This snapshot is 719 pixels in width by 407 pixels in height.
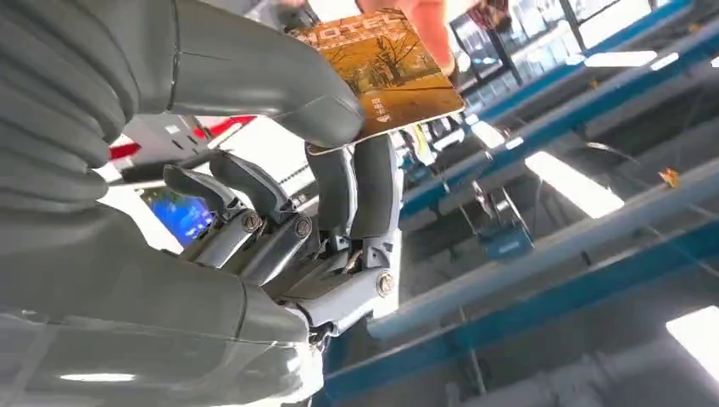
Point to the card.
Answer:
[385, 69]

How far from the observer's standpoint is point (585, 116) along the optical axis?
3.418 metres

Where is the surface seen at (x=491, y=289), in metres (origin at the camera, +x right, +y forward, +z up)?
(0.875, 2.442, -0.556)

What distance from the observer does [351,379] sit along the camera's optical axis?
8.511 ft

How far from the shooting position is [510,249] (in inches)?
85.94

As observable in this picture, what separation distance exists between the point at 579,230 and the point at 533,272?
383 mm

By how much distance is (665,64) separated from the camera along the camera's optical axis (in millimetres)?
3221

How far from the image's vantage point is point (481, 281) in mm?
2422

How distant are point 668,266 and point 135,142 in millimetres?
2663

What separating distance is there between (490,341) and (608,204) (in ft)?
3.717

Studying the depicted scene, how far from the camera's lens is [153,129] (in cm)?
129.9

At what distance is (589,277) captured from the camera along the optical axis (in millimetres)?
2087

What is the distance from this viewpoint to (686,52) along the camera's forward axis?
3.171 m

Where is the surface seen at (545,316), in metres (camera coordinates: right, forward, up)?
(1.123, 2.208, -0.670)

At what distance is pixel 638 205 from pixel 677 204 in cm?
20.8
